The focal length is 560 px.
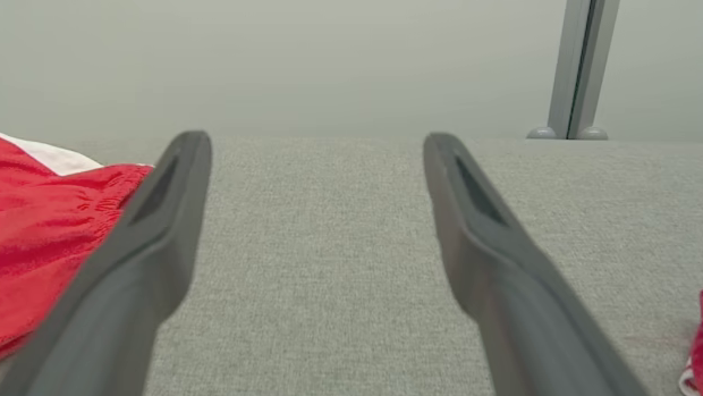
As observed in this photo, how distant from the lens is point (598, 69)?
2.387 feet

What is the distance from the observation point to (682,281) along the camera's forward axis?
1.033ft

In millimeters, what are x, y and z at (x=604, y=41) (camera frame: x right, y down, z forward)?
(330, -203, 706)

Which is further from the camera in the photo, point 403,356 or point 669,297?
point 669,297

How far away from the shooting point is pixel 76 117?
0.800 metres

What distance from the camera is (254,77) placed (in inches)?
29.62

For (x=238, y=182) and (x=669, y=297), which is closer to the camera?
(x=669, y=297)

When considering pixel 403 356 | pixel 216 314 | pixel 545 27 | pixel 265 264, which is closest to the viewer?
pixel 403 356

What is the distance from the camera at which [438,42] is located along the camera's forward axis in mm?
712

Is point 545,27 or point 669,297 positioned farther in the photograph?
point 545,27

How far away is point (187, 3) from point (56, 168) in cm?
37.0

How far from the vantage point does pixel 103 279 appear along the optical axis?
0.240 feet

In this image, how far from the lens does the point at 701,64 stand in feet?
2.341

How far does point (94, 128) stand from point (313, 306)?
637 millimetres

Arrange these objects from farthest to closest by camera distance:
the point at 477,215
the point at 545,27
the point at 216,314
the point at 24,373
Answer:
the point at 545,27 → the point at 216,314 → the point at 477,215 → the point at 24,373

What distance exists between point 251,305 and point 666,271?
230 mm

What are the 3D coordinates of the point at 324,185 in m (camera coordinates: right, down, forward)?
(-0.020, -0.009, 0.412)

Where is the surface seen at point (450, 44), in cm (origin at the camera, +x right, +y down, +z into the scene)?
(13.1, -20.1, 71.3)

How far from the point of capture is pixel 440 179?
0.095 m

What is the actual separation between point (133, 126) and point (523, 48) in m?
0.562

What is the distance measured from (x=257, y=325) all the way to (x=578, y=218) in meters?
0.213

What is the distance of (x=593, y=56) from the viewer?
720 mm

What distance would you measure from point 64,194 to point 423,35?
503mm
